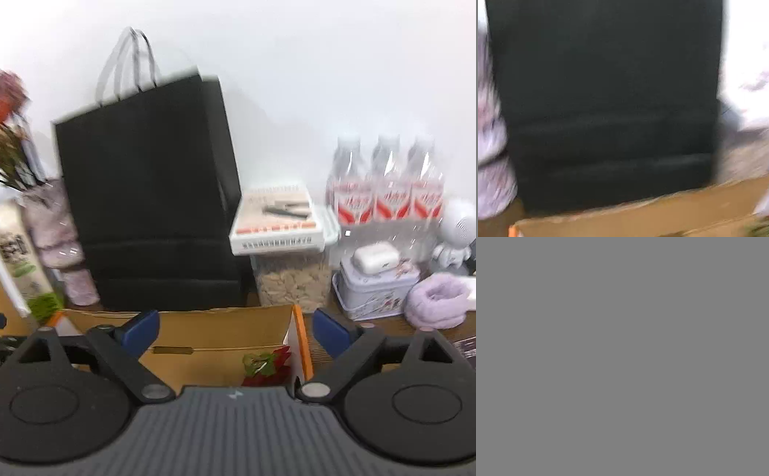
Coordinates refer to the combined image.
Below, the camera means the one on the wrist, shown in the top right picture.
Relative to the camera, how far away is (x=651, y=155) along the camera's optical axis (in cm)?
36.8

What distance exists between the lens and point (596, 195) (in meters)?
0.375

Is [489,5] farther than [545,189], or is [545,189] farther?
[545,189]

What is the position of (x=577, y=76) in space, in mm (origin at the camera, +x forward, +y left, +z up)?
(311, 47, 45)

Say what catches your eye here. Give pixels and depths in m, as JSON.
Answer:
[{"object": "open cardboard box", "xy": [647, 222], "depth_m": 0.308}]

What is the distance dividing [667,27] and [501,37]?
0.169 metres

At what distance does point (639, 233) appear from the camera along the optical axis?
1.024ft

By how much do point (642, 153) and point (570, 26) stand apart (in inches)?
6.79

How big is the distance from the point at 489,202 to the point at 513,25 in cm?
22.7

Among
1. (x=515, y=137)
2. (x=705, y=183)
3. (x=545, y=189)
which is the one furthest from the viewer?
(x=705, y=183)

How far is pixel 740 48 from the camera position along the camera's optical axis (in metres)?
0.454

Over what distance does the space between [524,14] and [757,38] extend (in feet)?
1.190

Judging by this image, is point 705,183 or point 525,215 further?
point 705,183

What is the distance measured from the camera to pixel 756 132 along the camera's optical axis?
15.15 inches

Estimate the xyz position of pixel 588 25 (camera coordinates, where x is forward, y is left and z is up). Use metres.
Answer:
(0.292, 0.032, 0.095)

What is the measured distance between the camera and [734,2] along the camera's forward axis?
41.7 centimetres

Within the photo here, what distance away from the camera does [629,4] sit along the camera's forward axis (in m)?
0.290

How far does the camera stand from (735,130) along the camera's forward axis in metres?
0.373
